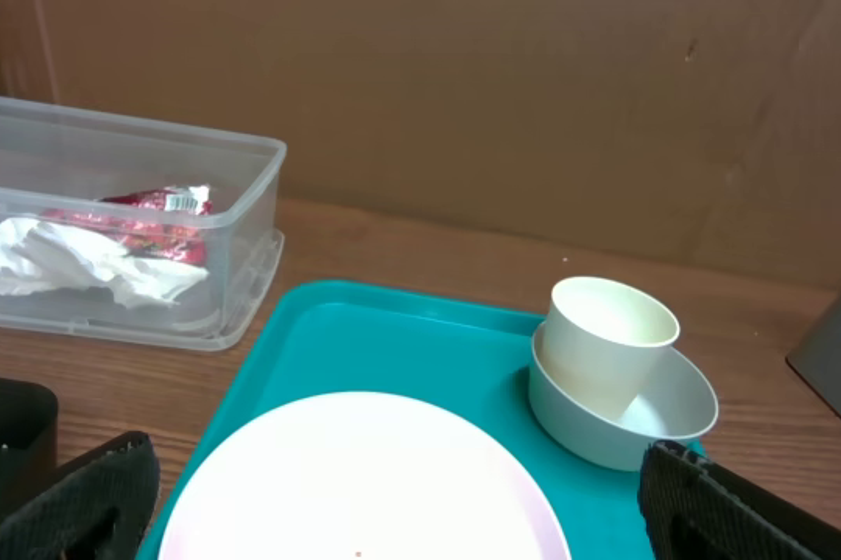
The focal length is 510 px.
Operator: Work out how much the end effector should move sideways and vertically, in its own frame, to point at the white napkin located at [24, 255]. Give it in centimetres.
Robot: Left 25.5 centimeters, then down 6.1 centimeters.
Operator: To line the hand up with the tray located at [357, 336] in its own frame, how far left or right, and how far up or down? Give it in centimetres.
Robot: Left 3.5 centimeters, then down 13.9 centimeters.
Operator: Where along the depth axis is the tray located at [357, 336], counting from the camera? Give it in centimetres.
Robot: 39.4 centimeters.
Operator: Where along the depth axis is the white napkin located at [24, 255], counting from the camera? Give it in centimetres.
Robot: 33.8 centimeters.
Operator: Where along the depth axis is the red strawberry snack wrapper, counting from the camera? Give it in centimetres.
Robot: 32.1 centimeters.
